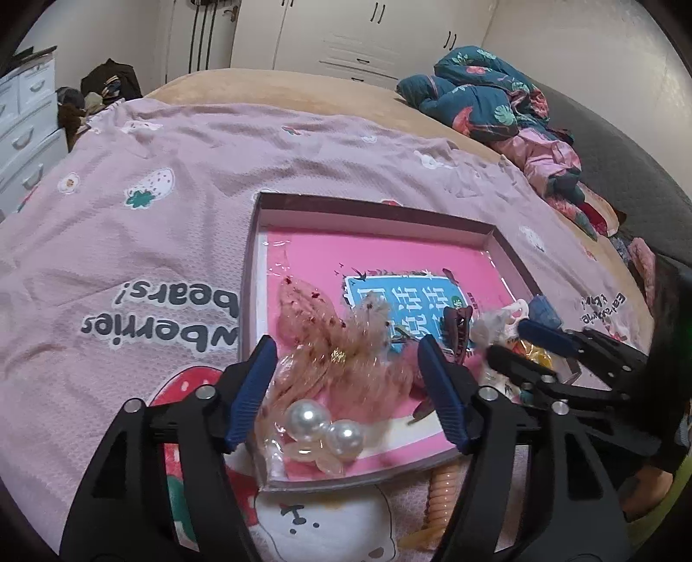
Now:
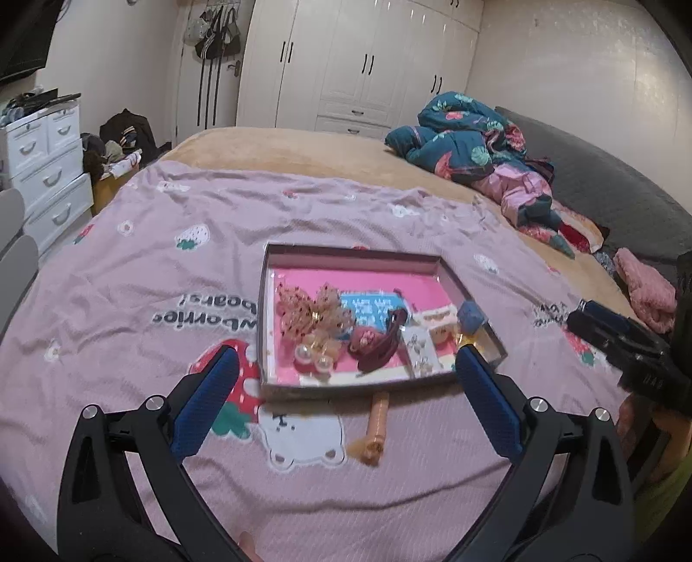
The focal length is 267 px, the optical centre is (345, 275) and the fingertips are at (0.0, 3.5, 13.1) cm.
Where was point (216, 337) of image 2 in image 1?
[173, 363]
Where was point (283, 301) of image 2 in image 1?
[282, 292]
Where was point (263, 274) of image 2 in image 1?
[250, 243]
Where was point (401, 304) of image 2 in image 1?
[457, 295]
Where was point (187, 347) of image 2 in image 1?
[129, 380]
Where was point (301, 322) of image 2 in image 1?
[313, 332]
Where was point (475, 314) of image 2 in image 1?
[553, 317]
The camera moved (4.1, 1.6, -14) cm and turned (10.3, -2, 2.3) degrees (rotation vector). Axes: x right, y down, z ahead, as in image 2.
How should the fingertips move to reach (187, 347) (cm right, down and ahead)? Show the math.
Same point in image 1: (129, 380)
Lens distortion: too large to triangulate
Depth ≈ 24.9 cm
Right of the camera ≈ -17.4 cm
Down from the camera ≈ 7.9 cm
Offset = (right, down, depth) - fingertips = (-17.4, 7.9, 24.9) - (0.0, 3.5, 13.1) = (-17.4, 4.4, 11.8) cm
Between the fingers? no
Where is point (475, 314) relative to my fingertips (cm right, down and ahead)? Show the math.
Same point in image 1: (553, 317)
Lens distortion: too large to triangulate
Depth ≈ 32.9 cm
Right of the camera ≈ 17.7 cm
Down from the camera ≈ 5.4 cm
Offset = (right, down, depth) - fingertips = (17.7, 5.4, 32.9) - (0.0, 3.5, 13.1) = (17.7, 1.9, 19.8) cm
Between the fingers? no
